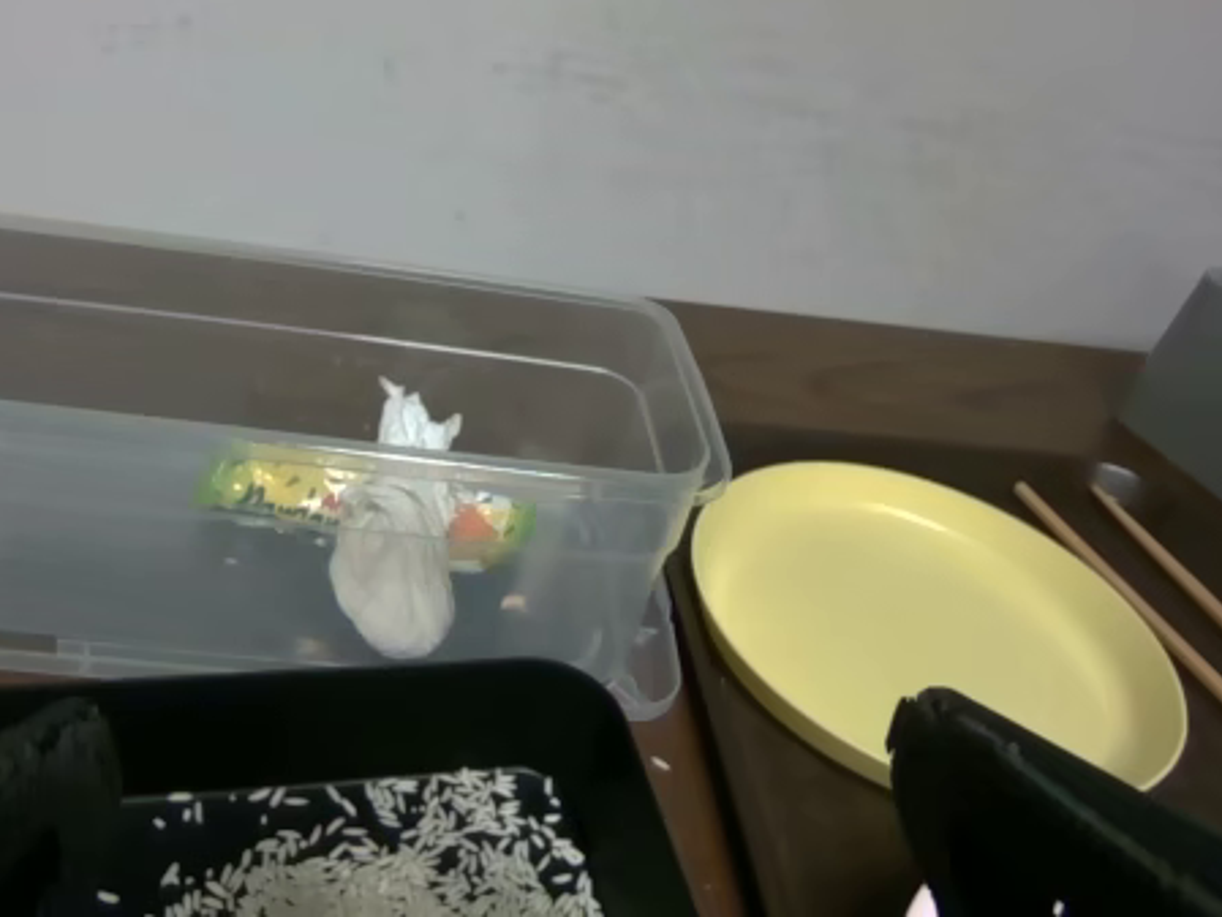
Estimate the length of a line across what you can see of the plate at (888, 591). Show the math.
Actual size: about 17.6 cm
Edges: (710, 620), (1148, 629)
Size in pixels = sqrt((1148 - 710)^2 + (629 - 620)^2) = 438 px
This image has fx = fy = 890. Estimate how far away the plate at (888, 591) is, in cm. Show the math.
Distance = focal length * actual size / size in pixels = 890 * 17.6 / 438 = 35.8 cm
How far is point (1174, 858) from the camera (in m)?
0.060
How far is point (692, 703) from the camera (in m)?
0.314
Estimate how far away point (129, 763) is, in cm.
25.0
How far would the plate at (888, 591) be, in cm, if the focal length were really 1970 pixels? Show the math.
Distance = focal length * actual size / size in pixels = 1970 * 17.6 / 438 = 79.2 cm
